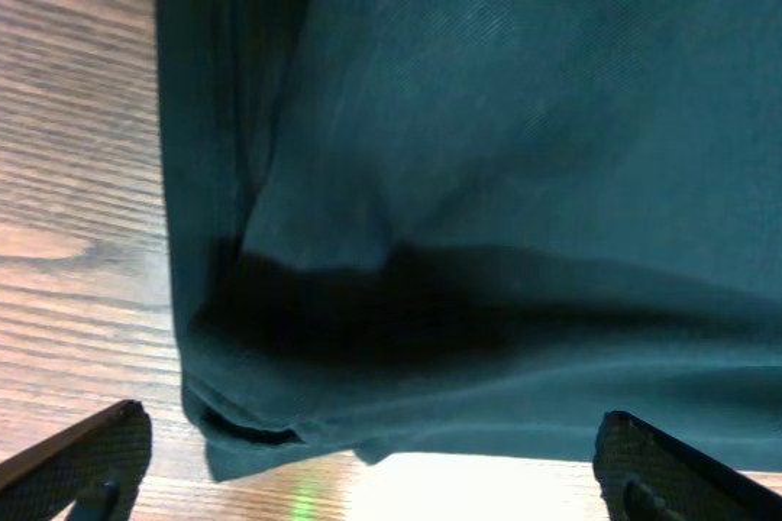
**What is the Euclidean distance from the gripper fingertips to the black fabric @ (501,188)? [inches] Digits only.**
2.8

